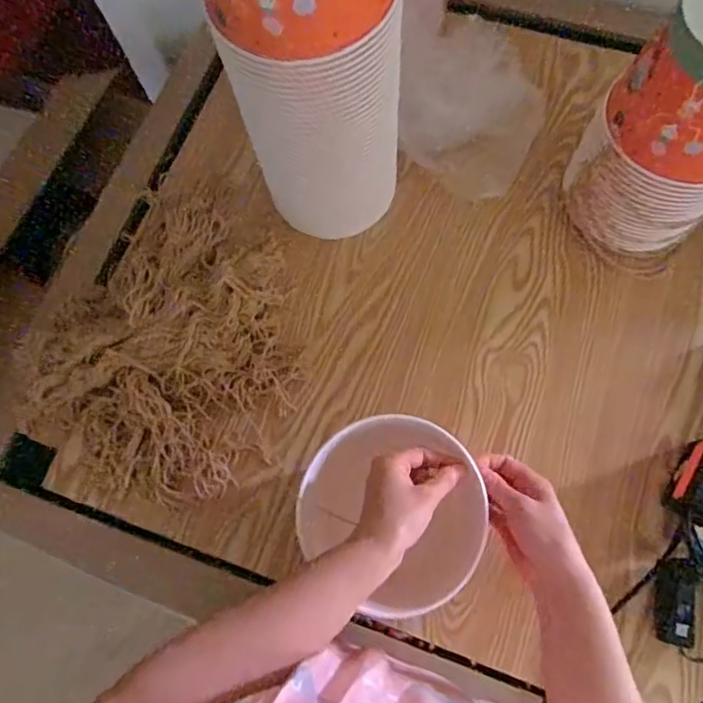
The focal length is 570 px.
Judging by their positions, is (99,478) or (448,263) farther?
(448,263)

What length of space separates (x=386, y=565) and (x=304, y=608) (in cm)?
6.9

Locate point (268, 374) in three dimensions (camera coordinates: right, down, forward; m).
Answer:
(-0.092, 0.023, 0.639)

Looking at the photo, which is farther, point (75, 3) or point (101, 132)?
point (101, 132)

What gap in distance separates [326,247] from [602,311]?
337 mm

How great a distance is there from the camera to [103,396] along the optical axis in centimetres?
61.8

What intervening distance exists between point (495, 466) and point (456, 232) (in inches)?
12.12

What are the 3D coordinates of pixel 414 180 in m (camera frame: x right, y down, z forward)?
(0.081, -0.220, 0.708)

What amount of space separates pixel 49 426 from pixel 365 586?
1.312 feet

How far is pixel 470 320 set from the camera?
0.663 m

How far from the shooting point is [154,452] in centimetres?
61.5

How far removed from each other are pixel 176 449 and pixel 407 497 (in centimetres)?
27.7

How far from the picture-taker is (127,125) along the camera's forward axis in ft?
2.298

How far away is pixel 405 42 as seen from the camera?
651 mm

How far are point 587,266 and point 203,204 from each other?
0.472 m

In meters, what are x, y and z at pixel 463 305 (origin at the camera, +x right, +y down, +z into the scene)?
(0.133, -0.057, 0.669)

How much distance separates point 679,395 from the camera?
62.5cm

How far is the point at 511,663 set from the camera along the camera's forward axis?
570mm

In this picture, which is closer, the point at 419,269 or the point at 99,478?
the point at 99,478

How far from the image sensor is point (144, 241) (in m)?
0.655

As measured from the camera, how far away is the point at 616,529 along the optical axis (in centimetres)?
59.0
